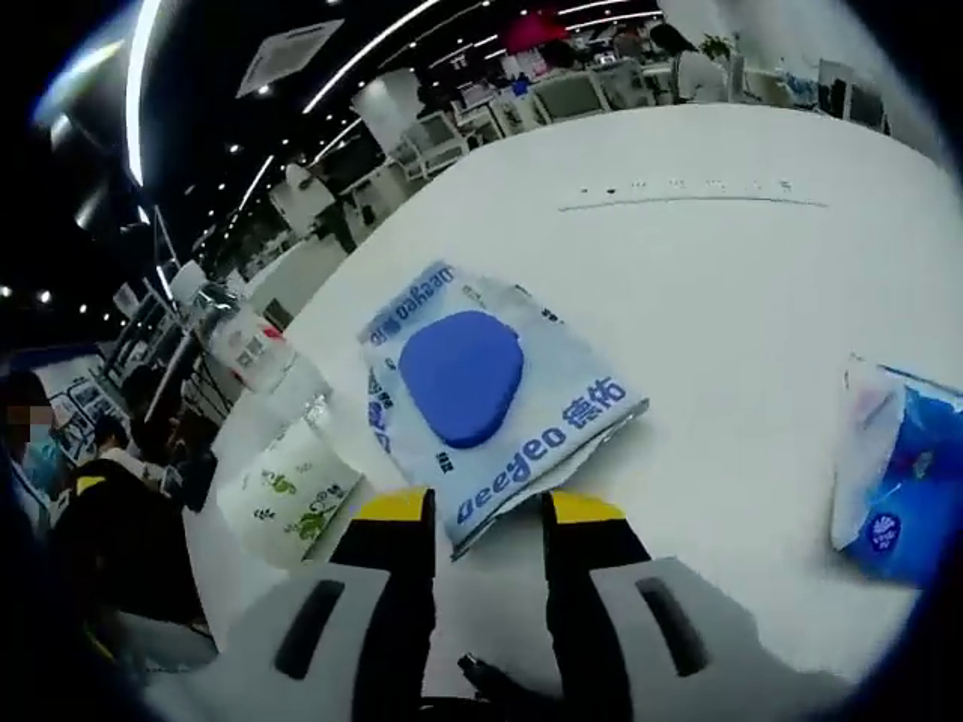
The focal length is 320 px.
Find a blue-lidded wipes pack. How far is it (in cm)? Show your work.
Location: (486, 391)
Edges: (395, 463), (557, 319)
Size in pixels = sqrt((557 - 395)^2 + (463 - 319)^2) = 217 px
True size: about 12.4 cm
Depth = focal length * true size / size in pixels = 320 * 12.4 / 217 = 18.3 cm
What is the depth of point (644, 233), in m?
0.220
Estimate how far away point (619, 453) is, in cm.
12.8
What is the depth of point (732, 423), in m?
0.107
